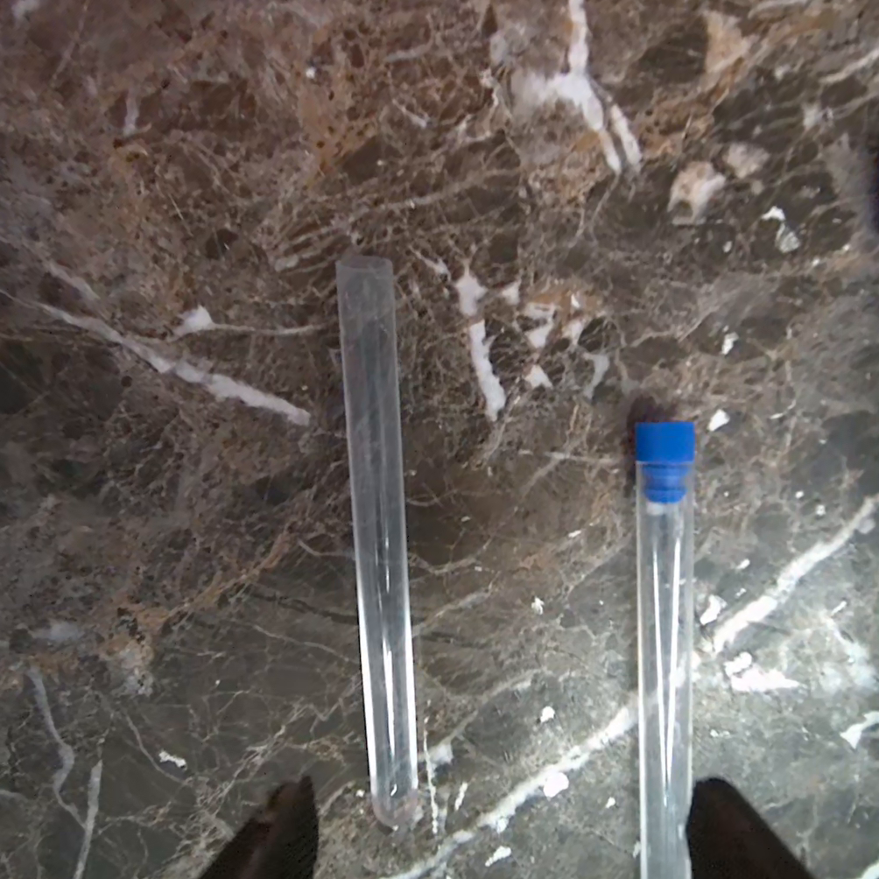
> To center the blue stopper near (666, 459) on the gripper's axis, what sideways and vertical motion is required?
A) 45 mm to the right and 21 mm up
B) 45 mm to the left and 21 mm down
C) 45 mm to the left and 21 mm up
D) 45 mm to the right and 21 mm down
A)
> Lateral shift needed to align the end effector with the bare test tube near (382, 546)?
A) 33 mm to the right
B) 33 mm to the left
B)
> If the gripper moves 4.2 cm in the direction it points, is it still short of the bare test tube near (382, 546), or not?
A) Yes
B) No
A)
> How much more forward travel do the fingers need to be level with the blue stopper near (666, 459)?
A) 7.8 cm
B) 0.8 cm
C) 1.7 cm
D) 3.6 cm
A)
